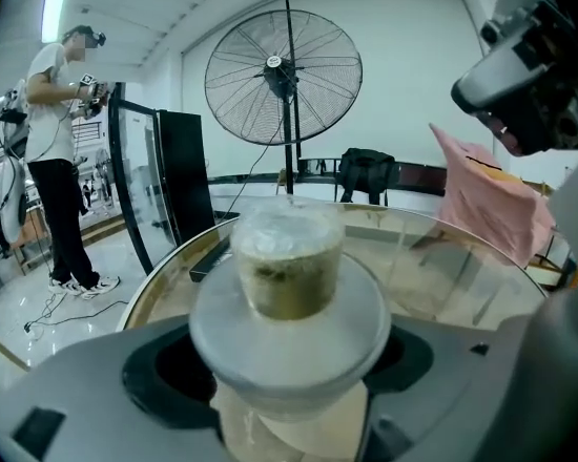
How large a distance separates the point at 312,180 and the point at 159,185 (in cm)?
133.3

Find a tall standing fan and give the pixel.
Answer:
(282, 77)

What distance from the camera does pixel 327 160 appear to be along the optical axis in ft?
4.62

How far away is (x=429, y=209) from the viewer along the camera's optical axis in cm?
115.3

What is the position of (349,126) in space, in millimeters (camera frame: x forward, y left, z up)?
(1176, -522, 899)

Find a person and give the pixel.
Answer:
(57,150)

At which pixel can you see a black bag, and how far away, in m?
(368, 171), 1.044 m

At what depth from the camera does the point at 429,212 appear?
3.801 ft

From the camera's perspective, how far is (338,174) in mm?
1233

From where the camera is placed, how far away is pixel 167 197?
3.118 feet

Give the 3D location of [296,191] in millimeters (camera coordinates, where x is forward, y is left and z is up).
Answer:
(1583, -81, 401)

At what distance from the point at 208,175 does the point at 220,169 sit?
0.25 meters

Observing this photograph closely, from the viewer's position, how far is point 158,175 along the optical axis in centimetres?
85.2

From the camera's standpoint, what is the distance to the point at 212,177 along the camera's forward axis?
2031 millimetres

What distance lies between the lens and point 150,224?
814mm

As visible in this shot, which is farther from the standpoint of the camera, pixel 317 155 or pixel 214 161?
pixel 214 161

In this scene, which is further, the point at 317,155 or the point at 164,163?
the point at 317,155

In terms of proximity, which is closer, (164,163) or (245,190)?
(164,163)

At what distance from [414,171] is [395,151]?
251 mm

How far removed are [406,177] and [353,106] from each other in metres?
0.77
